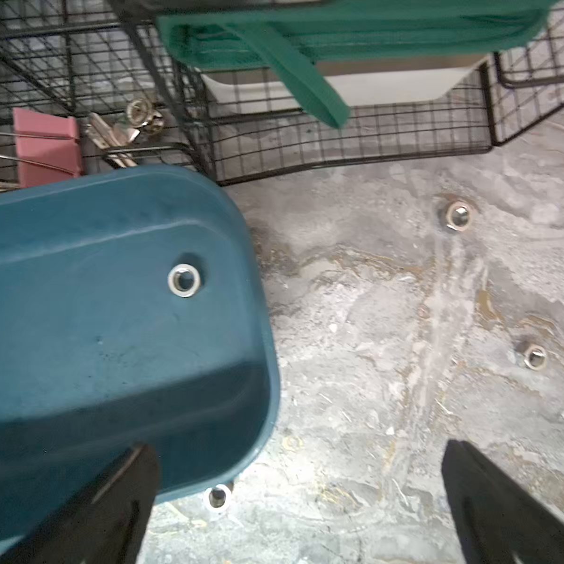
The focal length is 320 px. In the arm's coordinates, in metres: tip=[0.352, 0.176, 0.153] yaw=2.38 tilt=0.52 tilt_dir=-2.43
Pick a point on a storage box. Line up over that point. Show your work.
Storage box: at (65, 341)
Where the gripper would land: (294, 361)
Offset right in the picture ≈ -0.163 m
Offset up in the picture ≈ 0.013 m
Picture right, in the arm's axes = (cos(yaw), sin(yaw)) = (cos(2.38), sin(2.38)) = (-0.724, 0.690)
Picture up, in the arm's axes = (-sin(yaw), cos(yaw)) = (-0.690, -0.724)
Move = offset right × picture right + offset up × picture up = -0.163 × (-0.724, 0.690) + 0.013 × (-0.690, -0.724) = (0.109, -0.122) m
Target = tip + move = (0.352, 0.176) + (0.109, -0.122) = (0.461, 0.054) m
Length of the move = √(0.109² + (-0.122)²) = 0.164 m
Lined up to begin with (within 0.02 m)? 0.164 ≥ 0.02, so no
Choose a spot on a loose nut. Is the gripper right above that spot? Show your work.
Loose nut: at (533, 356)
Where the gripper would land: (294, 361)
Offset right in the picture ≈ 0.190 m
Offset up in the picture ≈ 0.003 m
Picture right, in the arm's axes = (cos(yaw), sin(yaw)) = (cos(2.38), sin(2.38)) = (-0.724, 0.690)
Picture up, in the arm's axes = (-sin(yaw), cos(yaw)) = (-0.690, -0.724)
Move = offset right × picture right + offset up × picture up = 0.190 × (-0.724, 0.690) + 0.003 × (-0.690, -0.724) = (-0.140, 0.129) m
Target = tip + move = (0.352, 0.176) + (-0.140, 0.129) = (0.212, 0.305) m
Length of the move = √((-0.140)² + 0.129²) = 0.190 m
Lined up (within 0.02 m)? 0.190 ≥ 0.02, so no
